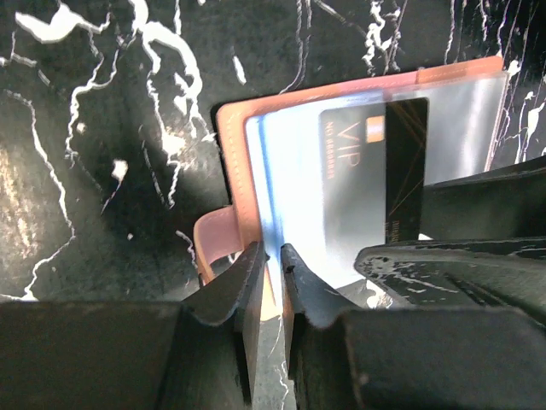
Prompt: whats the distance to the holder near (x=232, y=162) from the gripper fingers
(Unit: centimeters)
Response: 4.3

